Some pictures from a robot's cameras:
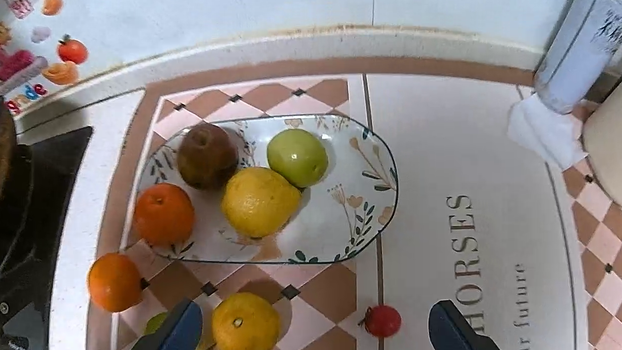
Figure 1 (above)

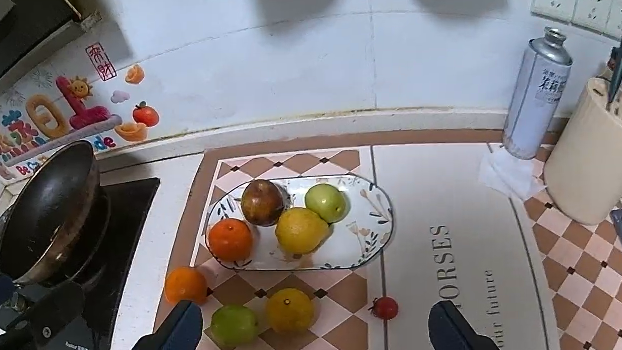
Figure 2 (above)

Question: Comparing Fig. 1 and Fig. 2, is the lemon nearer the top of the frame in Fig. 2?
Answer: No

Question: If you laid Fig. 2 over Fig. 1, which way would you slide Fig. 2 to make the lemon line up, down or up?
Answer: Up

